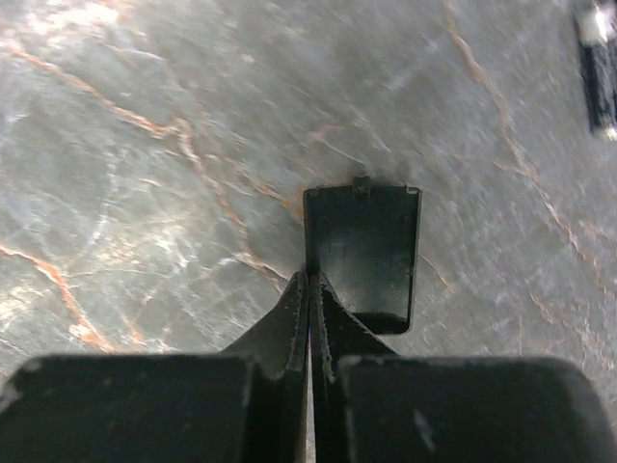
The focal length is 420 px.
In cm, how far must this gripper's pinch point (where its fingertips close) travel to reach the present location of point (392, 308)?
3.3

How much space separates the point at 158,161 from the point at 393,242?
0.082 m

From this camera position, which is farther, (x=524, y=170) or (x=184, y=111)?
(x=524, y=170)

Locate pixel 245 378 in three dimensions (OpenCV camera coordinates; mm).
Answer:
(-5, 12, 35)

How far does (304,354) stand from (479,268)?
0.343 feet

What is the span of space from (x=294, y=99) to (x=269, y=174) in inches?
0.98

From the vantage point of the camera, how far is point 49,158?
127 mm

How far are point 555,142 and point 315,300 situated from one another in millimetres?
103

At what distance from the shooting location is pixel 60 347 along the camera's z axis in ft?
0.500

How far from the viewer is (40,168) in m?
0.128

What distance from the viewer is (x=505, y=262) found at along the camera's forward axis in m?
0.161

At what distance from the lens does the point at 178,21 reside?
0.383 feet

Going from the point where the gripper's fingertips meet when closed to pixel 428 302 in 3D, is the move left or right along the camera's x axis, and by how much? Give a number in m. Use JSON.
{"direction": "right", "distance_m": 0.047}

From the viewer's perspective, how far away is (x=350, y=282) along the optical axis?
149mm

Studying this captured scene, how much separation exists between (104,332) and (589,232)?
0.618 feet

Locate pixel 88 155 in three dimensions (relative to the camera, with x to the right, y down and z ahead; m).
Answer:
(-0.067, -0.023, 0.128)

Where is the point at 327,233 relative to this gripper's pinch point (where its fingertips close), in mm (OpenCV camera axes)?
(6, -16, -7)

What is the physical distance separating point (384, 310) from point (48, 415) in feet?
0.431

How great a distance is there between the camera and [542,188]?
0.150 m

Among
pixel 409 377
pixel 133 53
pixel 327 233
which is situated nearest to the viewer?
pixel 409 377

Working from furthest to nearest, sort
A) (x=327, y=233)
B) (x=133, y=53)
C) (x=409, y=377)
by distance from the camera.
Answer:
(x=327, y=233) > (x=133, y=53) > (x=409, y=377)

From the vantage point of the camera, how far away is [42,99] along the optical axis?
12.1 cm

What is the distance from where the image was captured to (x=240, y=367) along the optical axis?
3.5 centimetres

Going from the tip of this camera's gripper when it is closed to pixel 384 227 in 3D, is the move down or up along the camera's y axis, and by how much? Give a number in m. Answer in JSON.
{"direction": "up", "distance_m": 0.019}

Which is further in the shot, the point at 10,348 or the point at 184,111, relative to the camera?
the point at 10,348

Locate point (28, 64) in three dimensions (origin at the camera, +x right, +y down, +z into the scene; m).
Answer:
(-0.078, -0.047, 0.117)

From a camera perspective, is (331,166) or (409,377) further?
(331,166)
